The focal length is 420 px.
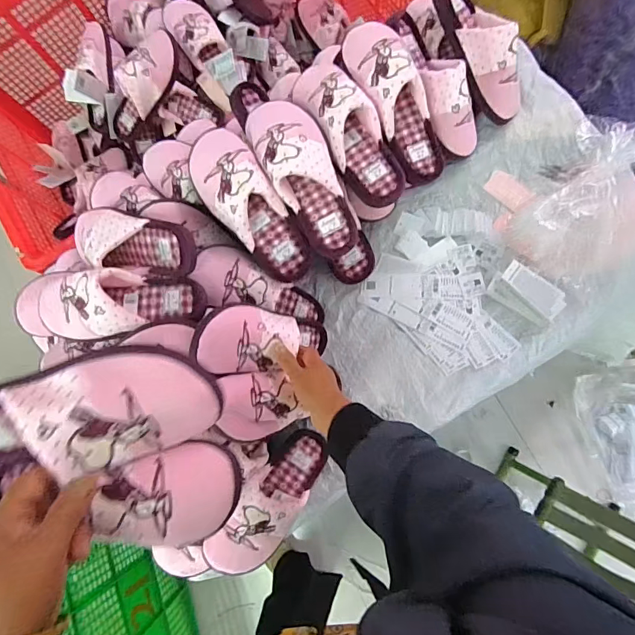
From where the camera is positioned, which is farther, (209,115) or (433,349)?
(209,115)

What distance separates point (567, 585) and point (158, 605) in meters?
1.090

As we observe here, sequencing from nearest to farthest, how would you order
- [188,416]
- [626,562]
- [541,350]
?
[188,416] < [541,350] < [626,562]

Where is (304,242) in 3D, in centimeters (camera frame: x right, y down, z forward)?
(-2.0, -11.2, 63.4)

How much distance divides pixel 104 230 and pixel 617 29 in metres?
1.116

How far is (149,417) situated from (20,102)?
1248 millimetres

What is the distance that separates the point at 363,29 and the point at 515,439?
1032mm

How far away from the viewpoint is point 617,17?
0.922 m

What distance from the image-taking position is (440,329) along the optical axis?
0.706 m

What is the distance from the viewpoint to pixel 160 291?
23.80 inches

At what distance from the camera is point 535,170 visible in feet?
2.423

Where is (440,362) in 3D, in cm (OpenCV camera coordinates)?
(20.4, 7.6, 69.7)

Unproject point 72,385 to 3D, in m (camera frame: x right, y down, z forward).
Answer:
(-0.197, 0.055, 0.329)

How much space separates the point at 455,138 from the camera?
69.2 cm

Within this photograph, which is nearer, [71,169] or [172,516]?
[172,516]

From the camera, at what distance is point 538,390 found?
1152 mm

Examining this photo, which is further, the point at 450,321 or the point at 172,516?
the point at 450,321

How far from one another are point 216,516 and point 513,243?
2.027 feet

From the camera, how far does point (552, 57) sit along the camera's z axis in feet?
3.710

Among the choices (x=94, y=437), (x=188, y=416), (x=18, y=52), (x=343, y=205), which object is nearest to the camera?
(x=94, y=437)

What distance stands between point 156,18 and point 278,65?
294 millimetres

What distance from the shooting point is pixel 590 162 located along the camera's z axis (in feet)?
2.286

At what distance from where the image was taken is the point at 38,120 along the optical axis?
47.85 inches
